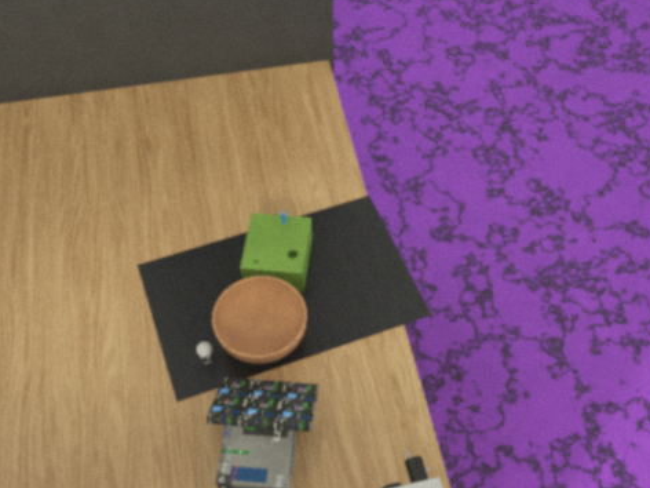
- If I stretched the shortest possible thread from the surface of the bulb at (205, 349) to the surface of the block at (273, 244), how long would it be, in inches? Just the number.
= 4.9
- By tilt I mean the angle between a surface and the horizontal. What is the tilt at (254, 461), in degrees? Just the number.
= 0
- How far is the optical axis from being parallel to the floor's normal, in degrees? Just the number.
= 36
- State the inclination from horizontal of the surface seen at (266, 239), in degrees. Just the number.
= 0
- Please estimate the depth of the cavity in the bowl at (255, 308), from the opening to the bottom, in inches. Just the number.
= 2.2
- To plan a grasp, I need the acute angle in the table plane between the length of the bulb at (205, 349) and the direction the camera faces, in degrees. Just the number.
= 15
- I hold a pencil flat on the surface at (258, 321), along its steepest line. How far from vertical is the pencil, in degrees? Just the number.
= 89
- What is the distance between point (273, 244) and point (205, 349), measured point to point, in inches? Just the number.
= 8.1
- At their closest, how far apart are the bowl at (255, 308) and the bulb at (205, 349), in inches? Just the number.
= 0.9
